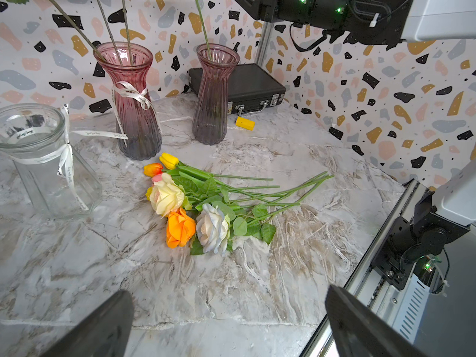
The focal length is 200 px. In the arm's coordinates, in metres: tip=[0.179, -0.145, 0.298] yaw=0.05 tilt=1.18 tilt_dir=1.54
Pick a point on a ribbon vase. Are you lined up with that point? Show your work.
Ribbon vase: pixel (134, 110)
Spot straight below the gripper: (194, 346)
Error right in the picture ≈ -0.164 m
Error up in the picture ≈ 0.339 m
Picture right, in the arm's axes = (cos(yaw), sin(yaw)) = (cos(0.05), sin(0.05)) = (0.999, 0.050)
Picture up, in the arm's axes = (-sin(yaw), cos(yaw)) = (-0.050, 0.999)
Move = error right × picture right + error up × picture up = -0.164 × (0.999, 0.050) + 0.339 × (-0.050, 0.999) = (-0.181, 0.330) m
Target = tip + move = (0.179, -0.145) + (-0.181, 0.330) = (-0.002, 0.185) m
Distance to move = √((-0.181)² + 0.330²) = 0.376 m
Lined up (within 0.02 m)? 0.376 ≥ 0.02, so no
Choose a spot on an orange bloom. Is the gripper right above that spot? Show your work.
Orange bloom: pixel (180, 222)
Spot straight below the gripper: (194, 346)
Error right in the picture ≈ -0.048 m
Error up in the picture ≈ 0.171 m
Picture right, in the arm's axes = (cos(yaw), sin(yaw)) = (cos(0.05), sin(0.05)) = (0.999, 0.050)
Picture up, in the arm's axes = (-sin(yaw), cos(yaw)) = (-0.050, 0.999)
Move = error right × picture right + error up × picture up = -0.048 × (0.999, 0.050) + 0.171 × (-0.050, 0.999) = (-0.057, 0.168) m
Target = tip + move = (0.179, -0.145) + (-0.057, 0.168) = (0.122, 0.023) m
Distance to move = √((-0.057)² + 0.168²) = 0.177 m
Lined up (within 0.02 m)? 0.177 ≥ 0.02, so no
